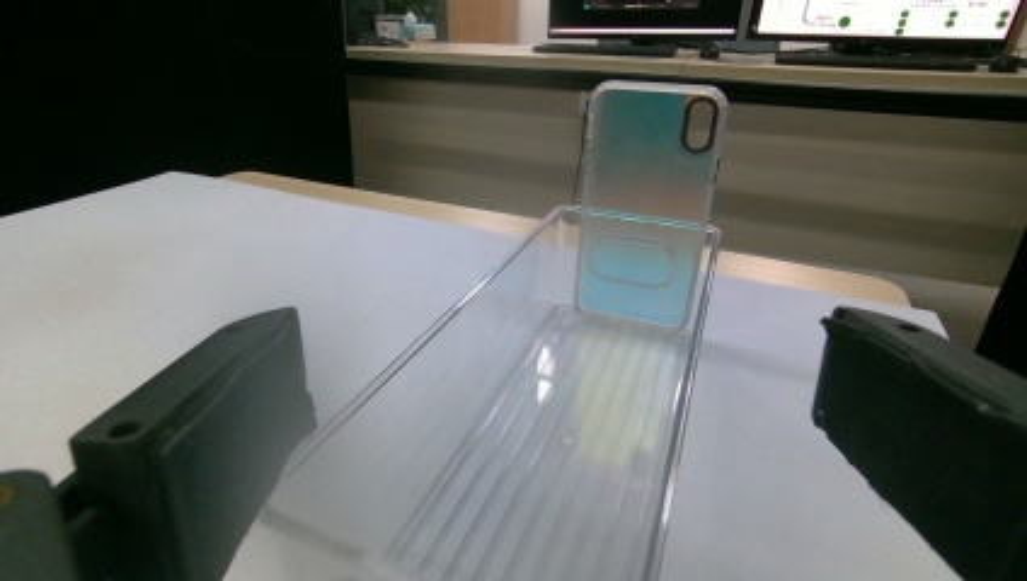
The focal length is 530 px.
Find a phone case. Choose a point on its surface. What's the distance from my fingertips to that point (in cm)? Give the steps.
Where the fingertips would meet: pixel (554, 320), depth ~ 11.2 cm
Phone case: pixel (657, 122), depth ~ 28.8 cm
Forward = object depth - fingertip depth = 28.8 - 11.2 = 17.6 cm
Right of the fingertips ~ 7.1 cm
Down from the fingertips ~ -9.8 cm
Total distance = sqrt(forward**2 + right**2 + down**2) = sqrt(17.6**2 + 7.1**2 + (-9.8)**2) = 21.4 cm
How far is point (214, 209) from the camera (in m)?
0.533
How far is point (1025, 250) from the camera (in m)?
0.959
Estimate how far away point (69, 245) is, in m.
0.454
